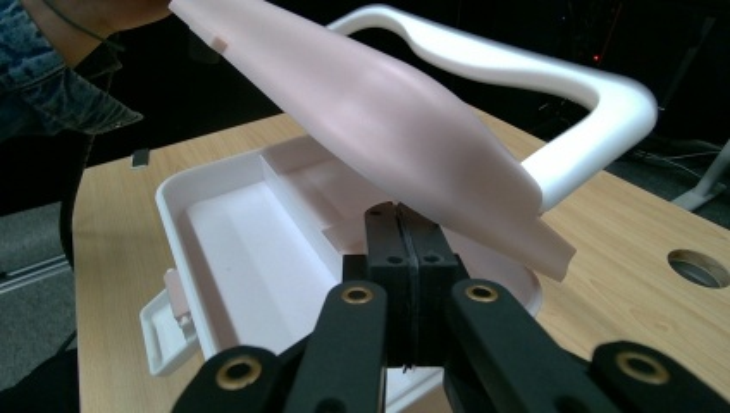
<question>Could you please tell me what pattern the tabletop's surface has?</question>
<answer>It has a light wood-grain pattern.</answer>
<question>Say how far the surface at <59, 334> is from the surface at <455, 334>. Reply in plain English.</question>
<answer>distance from the surface at <59, 334> to the surface at <455, 334> is roughly 140.6 centimeters</answer>
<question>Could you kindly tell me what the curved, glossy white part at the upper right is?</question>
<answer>A carrying handle</answer>
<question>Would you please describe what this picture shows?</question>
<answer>A black gripper reaches towards an open, pale pink and white box on a wooden table, while a person's arm in a denim sleeve is at the upper left.</answer>
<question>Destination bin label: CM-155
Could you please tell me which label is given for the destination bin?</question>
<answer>CM-155</answer>
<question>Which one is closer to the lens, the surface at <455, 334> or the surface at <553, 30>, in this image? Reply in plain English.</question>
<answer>Of the surface at <553, 30> and the surface at <455, 334>, the one nearer the lens is the surface at <455, 334>.</answer>
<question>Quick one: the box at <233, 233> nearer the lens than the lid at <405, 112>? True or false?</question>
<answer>false</answer>
